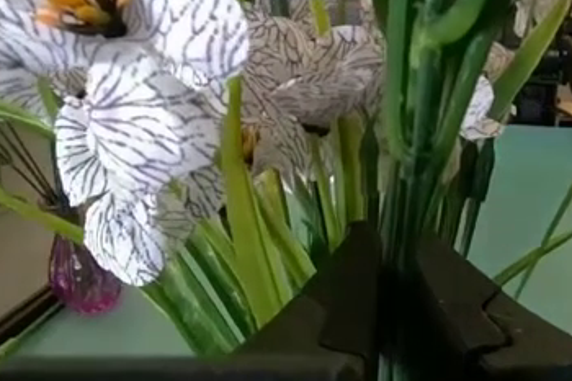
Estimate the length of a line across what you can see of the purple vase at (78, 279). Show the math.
Actual span ≈ 7.0 cm
Edge pixels: (51, 253), (110, 309)
Span in pixels = √((110 − 51)² + (309 − 253)²) = 81 px
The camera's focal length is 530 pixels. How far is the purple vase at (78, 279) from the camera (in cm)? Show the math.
Distance from the camera = focal length × actual span / span in pixels = 530 × 7.0 / 81 = 45.8 cm
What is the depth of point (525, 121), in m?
0.689
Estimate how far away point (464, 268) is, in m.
0.083
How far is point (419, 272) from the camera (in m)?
0.081
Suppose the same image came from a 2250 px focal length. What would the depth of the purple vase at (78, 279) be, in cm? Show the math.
Distance from the camera = focal length × actual span / span in pixels = 2250 × 7.0 / 81 = 194.4 cm
